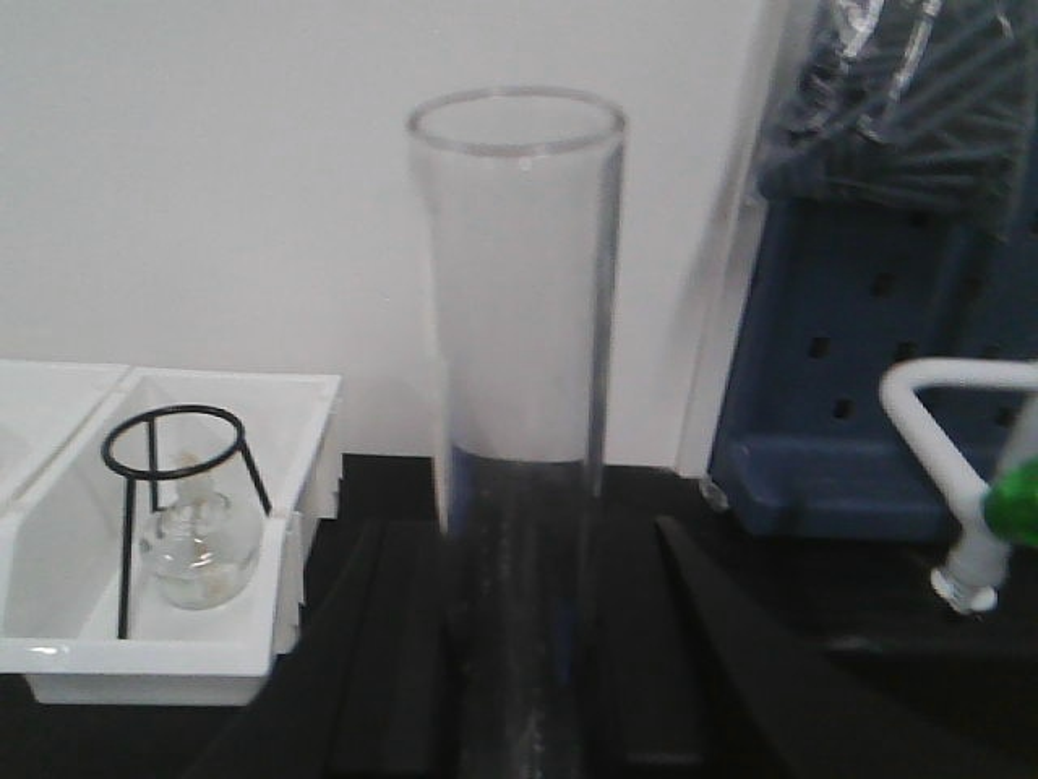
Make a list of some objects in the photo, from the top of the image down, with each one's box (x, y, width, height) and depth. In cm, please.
clear plastic bag: [759, 0, 279, 235], 48.8 cm
white pipe: [879, 359, 159, 254], 38.2 cm
white tray: [0, 359, 128, 155], 60.8 cm
white tray: [0, 368, 339, 336], 48.1 cm
green object: [983, 458, 55, 89], 34.5 cm
clear glass bottle: [139, 472, 124, 138], 51.3 cm

